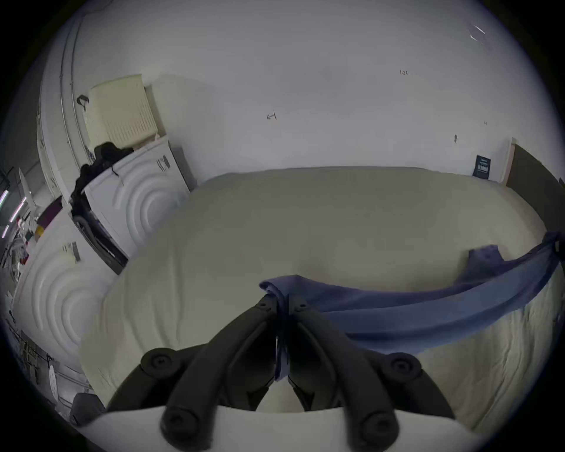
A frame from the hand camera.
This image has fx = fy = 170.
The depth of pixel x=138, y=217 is 59 cm.
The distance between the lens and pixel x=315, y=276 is 31 cm.
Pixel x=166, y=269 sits 39 cm from the camera.
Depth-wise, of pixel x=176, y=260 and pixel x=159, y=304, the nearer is pixel x=159, y=304.
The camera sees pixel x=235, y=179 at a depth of 81 cm.
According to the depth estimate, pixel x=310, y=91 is 57 cm from the camera.
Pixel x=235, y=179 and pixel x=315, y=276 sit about 67 cm from each other.
